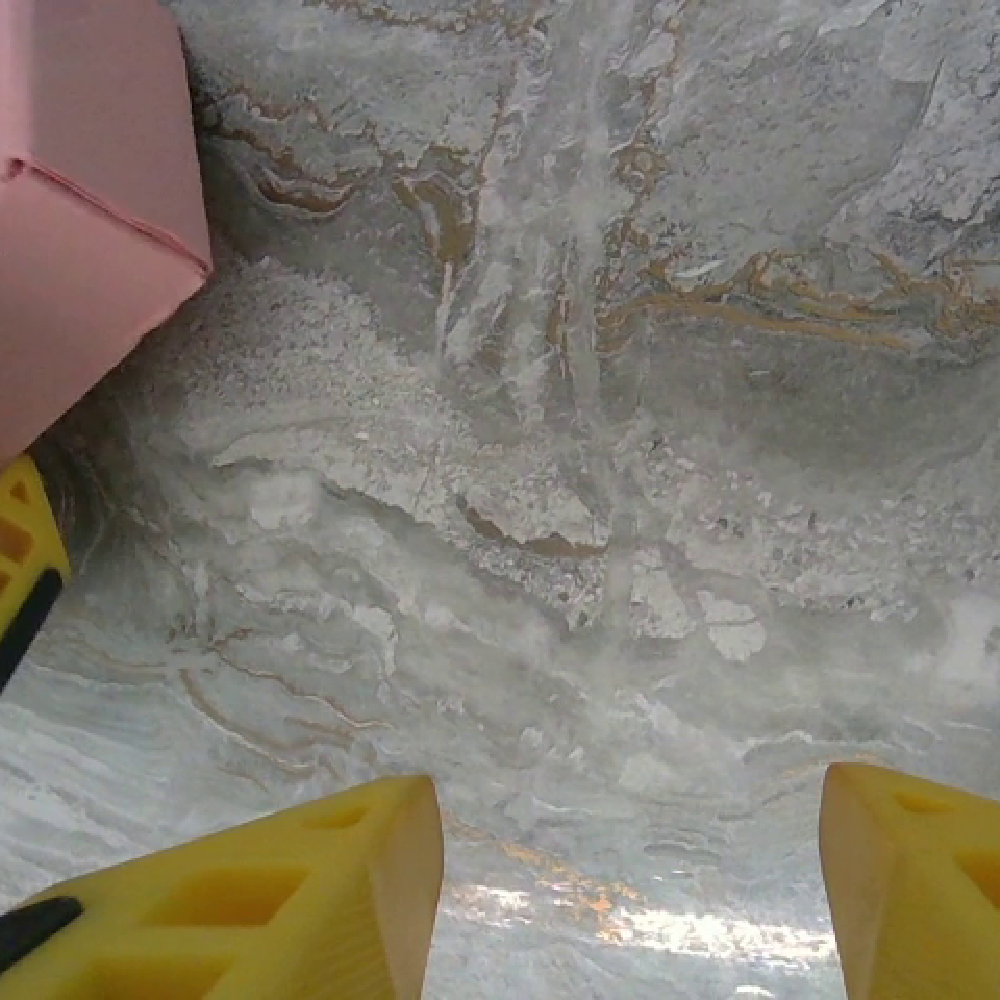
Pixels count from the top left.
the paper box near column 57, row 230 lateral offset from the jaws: 115 mm left
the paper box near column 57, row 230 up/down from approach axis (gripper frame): 52 mm up
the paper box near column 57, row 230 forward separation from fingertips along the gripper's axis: 103 mm
